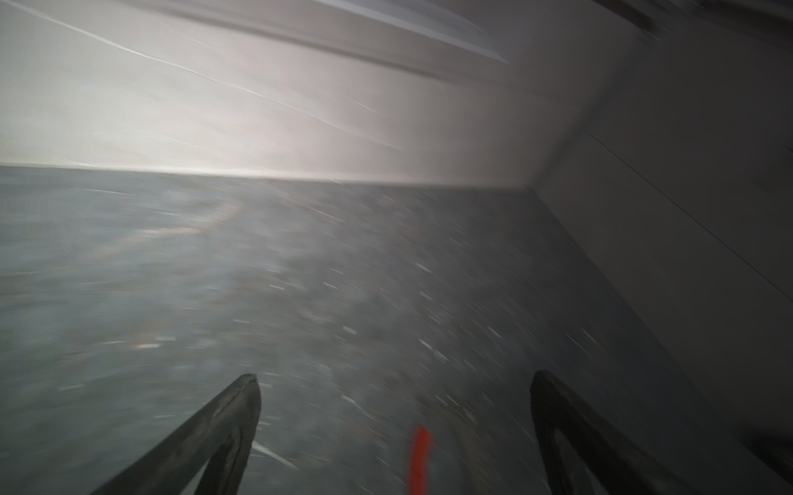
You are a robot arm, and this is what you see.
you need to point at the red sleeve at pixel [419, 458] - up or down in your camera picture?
Down

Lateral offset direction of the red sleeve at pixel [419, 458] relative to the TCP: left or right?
Right

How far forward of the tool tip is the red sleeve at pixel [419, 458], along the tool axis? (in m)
About 0.110 m

